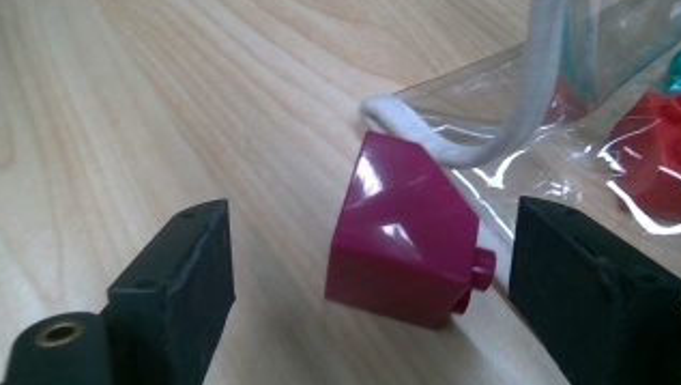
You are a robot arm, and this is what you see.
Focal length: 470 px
How far away does the magenta block near <407, 233> sit from the point where this was shot?
Options: 19.5 centimetres | 9.6 centimetres

9.6 centimetres

camera to the spot at pixel <654, 284> distance pls
Options: 6.4 centimetres | 13.8 centimetres | 29.8 centimetres

6.4 centimetres

Which has more distance from the camera: the spot at pixel <142, 274> or the spot at pixel <495, 123>?
Options: the spot at pixel <495, 123> | the spot at pixel <142, 274>

the spot at pixel <495, 123>

From the camera's point of view, is the spot at pixel <303, 347> or the spot at pixel <591, 377> farther away?
Options: the spot at pixel <591, 377> | the spot at pixel <303, 347>

the spot at pixel <303, 347>

What's the z-distance of the spot at pixel <299, 334> from the camera?
Options: 11.4 centimetres | 7.1 centimetres

11.4 centimetres

What distance is the spot at pixel <183, 143> from the camera at?
Options: 7.2 centimetres | 14.2 centimetres | 3.7 centimetres | 1.9 centimetres

14.2 centimetres

What is the distance between the magenta block near <407, 233> and the spot at pixel <495, 123>, measured point to point?
Options: 6.9 centimetres | 3.2 centimetres

6.9 centimetres

